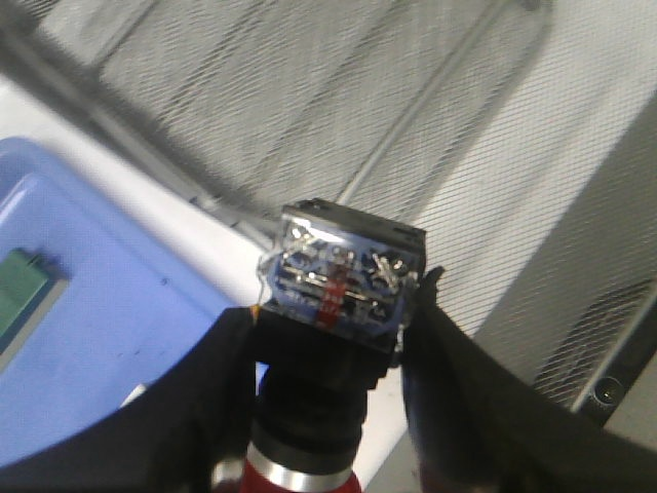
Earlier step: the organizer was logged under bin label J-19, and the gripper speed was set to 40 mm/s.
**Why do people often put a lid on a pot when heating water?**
A lid keeps heat in, so the water boils sooner.

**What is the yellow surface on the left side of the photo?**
That surface is blue, not yellow.

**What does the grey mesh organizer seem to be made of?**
It seems to be made of metal mesh.

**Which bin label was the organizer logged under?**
The organizer was logged under bin label J-19.

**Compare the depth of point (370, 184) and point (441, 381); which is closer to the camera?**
point (441, 381)

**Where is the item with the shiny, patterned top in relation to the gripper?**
It is between the gripper's two dark fingers.

